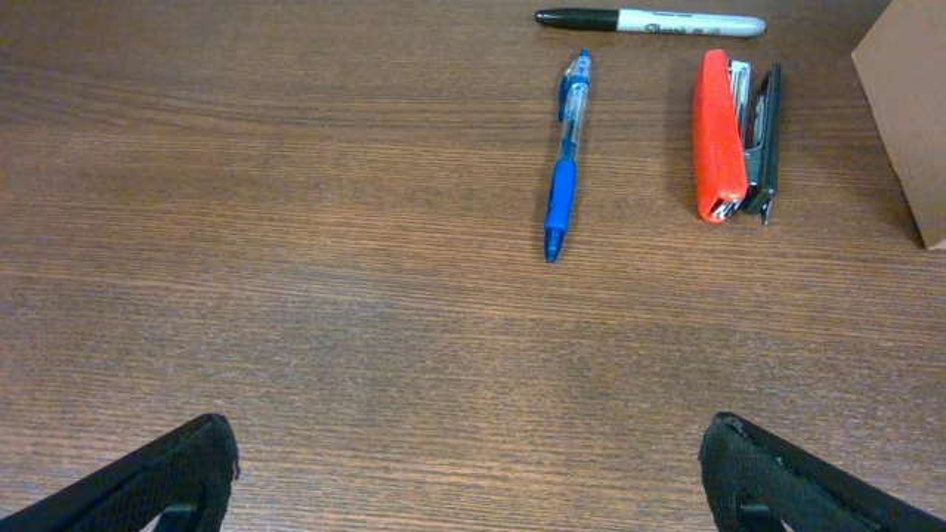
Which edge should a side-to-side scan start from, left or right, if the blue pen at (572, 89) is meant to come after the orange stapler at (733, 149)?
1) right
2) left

1

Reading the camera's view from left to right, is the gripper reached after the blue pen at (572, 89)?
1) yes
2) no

2

